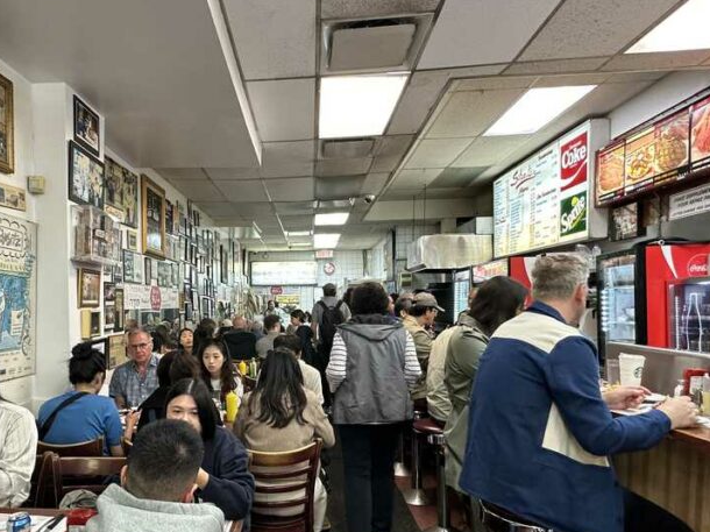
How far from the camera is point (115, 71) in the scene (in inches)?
118

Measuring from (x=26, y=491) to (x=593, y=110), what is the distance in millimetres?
5538

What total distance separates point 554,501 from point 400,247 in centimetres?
950

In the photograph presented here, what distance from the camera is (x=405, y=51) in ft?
11.8

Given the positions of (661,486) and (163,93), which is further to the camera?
(163,93)

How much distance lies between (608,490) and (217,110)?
3233 mm

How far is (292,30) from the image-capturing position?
3.19m

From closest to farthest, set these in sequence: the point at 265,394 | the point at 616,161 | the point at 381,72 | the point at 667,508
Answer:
the point at 667,508, the point at 265,394, the point at 381,72, the point at 616,161

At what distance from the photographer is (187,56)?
2900 millimetres

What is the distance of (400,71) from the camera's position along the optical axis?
3.93 meters

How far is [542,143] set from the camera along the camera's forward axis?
633 centimetres

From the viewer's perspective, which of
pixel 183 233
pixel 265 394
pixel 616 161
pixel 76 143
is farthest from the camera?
pixel 183 233

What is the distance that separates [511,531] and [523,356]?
693 mm

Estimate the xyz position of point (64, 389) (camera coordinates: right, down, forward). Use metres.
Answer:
(-1.92, 0.81, 3.04)

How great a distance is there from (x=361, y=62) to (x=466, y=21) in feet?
2.25

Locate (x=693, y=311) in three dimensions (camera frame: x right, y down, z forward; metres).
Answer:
(2.25, 0.34, 3.93)

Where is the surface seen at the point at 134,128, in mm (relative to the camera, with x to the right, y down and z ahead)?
(-1765, -1081, 3927)

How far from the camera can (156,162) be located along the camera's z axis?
4.85 meters

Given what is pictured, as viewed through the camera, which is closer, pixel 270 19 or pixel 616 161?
pixel 270 19

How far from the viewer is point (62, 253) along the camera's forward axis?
9.93 ft

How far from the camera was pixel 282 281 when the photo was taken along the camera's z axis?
56.7ft

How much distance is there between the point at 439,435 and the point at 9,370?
2645 millimetres

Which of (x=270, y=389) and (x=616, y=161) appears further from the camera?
(x=616, y=161)
